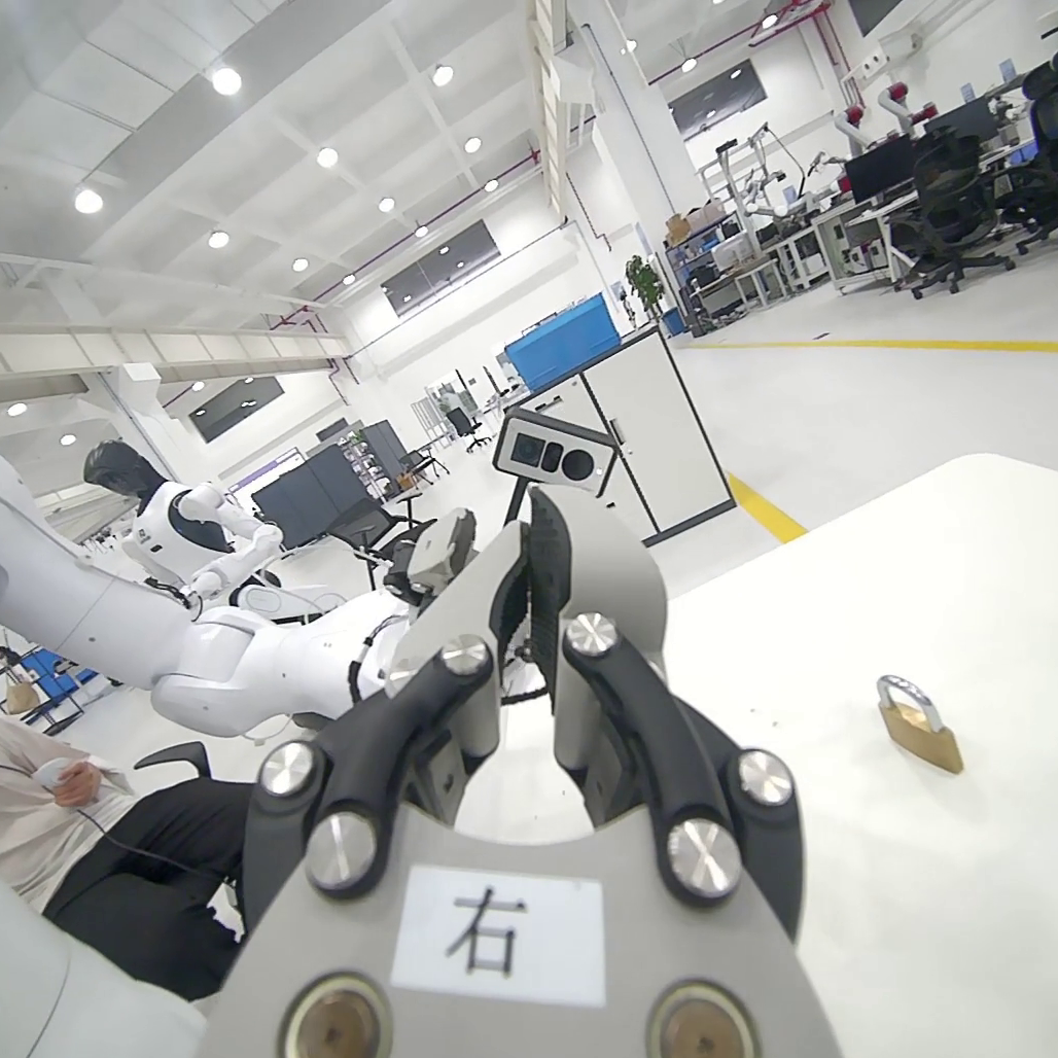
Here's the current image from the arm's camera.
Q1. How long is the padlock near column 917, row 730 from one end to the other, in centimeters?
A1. It measures roughly 6.3 cm.

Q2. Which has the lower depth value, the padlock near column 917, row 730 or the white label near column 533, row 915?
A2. The white label, I think.

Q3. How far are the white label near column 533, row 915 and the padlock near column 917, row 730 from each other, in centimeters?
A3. approx 32.8 cm

